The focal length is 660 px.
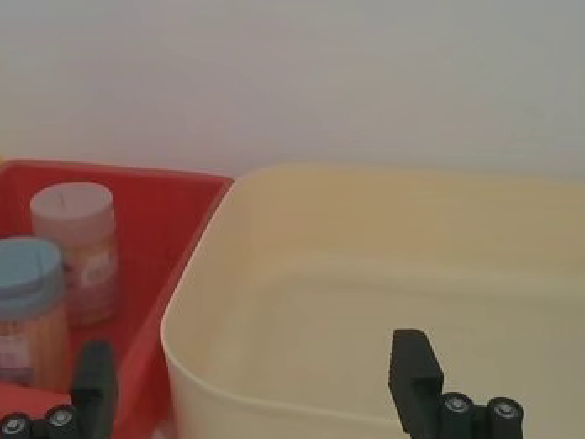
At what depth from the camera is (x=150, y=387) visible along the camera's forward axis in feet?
1.005

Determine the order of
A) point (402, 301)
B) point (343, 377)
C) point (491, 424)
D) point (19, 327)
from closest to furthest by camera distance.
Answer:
1. point (491, 424)
2. point (19, 327)
3. point (343, 377)
4. point (402, 301)

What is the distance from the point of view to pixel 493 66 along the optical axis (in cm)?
47.8

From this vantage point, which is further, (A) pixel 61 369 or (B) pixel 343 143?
(B) pixel 343 143

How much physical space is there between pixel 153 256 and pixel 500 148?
0.267 m

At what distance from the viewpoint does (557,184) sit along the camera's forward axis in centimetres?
45.8

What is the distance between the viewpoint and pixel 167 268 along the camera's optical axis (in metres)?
0.470

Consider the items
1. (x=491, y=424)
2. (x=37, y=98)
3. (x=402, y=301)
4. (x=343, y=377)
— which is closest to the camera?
(x=491, y=424)

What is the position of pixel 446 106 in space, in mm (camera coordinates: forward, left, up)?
(494, -111, 83)

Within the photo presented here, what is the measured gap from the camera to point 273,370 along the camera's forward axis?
39.3 cm

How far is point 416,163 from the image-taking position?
513mm

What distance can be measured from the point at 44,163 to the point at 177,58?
0.423 feet

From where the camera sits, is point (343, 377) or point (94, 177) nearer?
point (343, 377)

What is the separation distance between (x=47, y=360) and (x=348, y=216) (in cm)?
23.1

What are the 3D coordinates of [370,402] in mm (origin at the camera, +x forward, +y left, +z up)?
(378, -43, -102)

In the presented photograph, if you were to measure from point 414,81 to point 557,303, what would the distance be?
7.15 inches

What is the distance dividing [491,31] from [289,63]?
0.142m

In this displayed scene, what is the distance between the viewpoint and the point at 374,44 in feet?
1.575

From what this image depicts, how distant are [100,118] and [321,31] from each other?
19.3cm

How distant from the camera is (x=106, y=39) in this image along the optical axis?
0.499 m

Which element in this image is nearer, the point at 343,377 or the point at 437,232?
the point at 343,377

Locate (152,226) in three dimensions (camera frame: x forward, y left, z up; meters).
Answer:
(0.471, 0.102, -0.005)

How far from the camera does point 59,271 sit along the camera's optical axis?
32.3 cm
